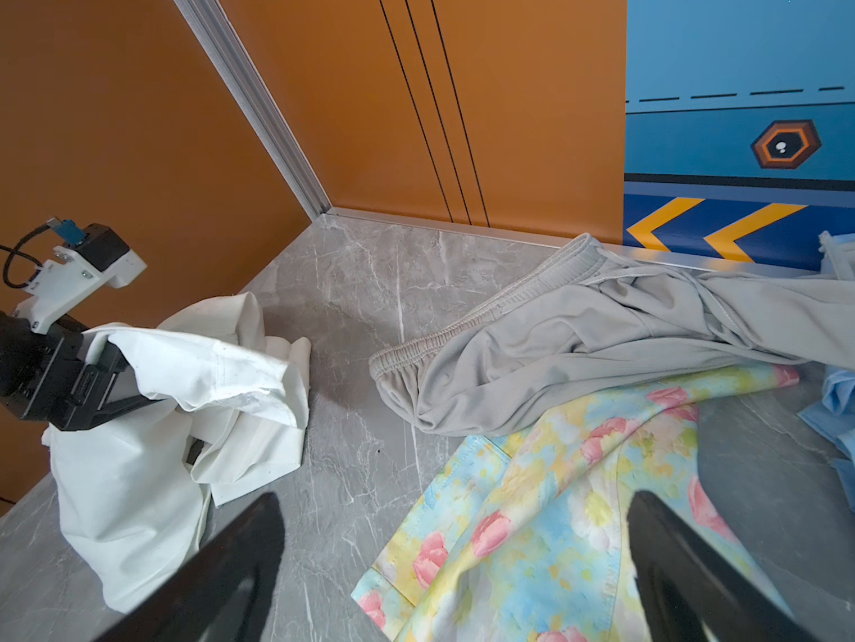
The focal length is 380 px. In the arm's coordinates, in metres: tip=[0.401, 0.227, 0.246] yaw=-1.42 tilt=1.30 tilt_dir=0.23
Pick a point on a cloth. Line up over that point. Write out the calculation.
Cloth: at (506, 559)
Going straight down, the gripper lands: below the image
Gap right in the image ~ -0.021 m
Gap up in the image ~ 0.041 m
Image right, in the arm's axes = (cos(yaw), sin(yaw)) = (cos(-1.42), sin(-1.42)) = (0.150, -0.989)
Image up, in the arm's axes = (-sin(yaw), cos(yaw)) = (0.989, 0.150)
Move = gap right * image right + gap up * image up = -0.021 * (0.150, -0.989) + 0.041 * (0.989, 0.150) = (0.037, 0.027) m
Target = tip + move = (0.401, 0.227) + (0.037, 0.027) = (0.438, 0.254) m
Length of the move = sqrt(0.037**2 + 0.027**2) = 0.046 m
Lined up before the move (within 0.02 m)? 0.046 >= 0.02, so no
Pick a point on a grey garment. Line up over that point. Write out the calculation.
Grey garment: at (600, 322)
Going straight down, the gripper lands: below the image
Gap right in the image ~ 0.088 m
Gap up in the image ~ 0.200 m
Image right, in the arm's axes = (cos(yaw), sin(yaw)) = (cos(-1.42), sin(-1.42)) = (0.150, -0.989)
Image up, in the arm's axes = (-sin(yaw), cos(yaw)) = (0.989, 0.150)
Move = gap right * image right + gap up * image up = 0.088 * (0.150, -0.989) + 0.200 * (0.989, 0.150) = (0.211, -0.057) m
Target = tip + move = (0.401, 0.227) + (0.211, -0.057) = (0.612, 0.170) m
Length of the move = sqrt(0.211**2 + (-0.057)**2) = 0.219 m
Lined up before the move (within 0.02 m)? 0.219 >= 0.02, so no
